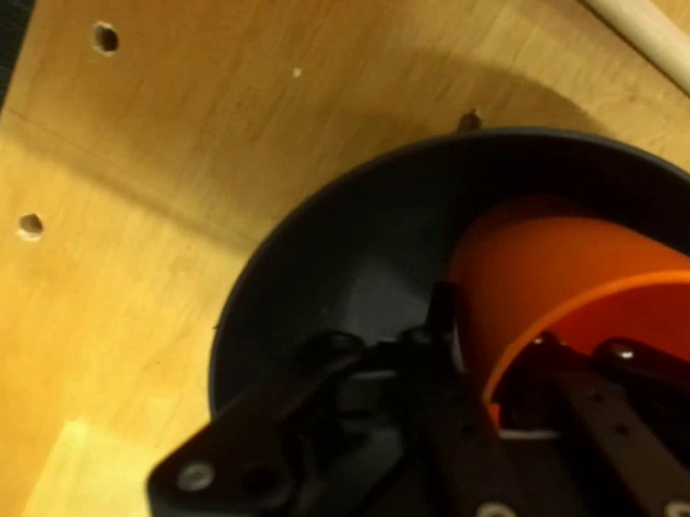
Question: Which lies at the greater depth: the spot at pixel (594, 131) or the point located at (563, 265)?
Answer: the spot at pixel (594, 131)

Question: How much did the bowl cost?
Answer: The photo doesn't show what the bowl cost, so I can't tell.

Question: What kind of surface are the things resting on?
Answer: They are on a light wooden board with a few holes in it.

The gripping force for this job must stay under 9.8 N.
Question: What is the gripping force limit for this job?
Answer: The gripping force must stay under 9.8 N.

Question: How far is it from the point located at (563, 265) over to the spot at pixel (531, 419) (centimeters)?
Answer: 3.8 cm

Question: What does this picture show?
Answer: A dark gripper holds the side of an orange cup tilted inside a black bowl, with a wooden surface with holes in it underneath.

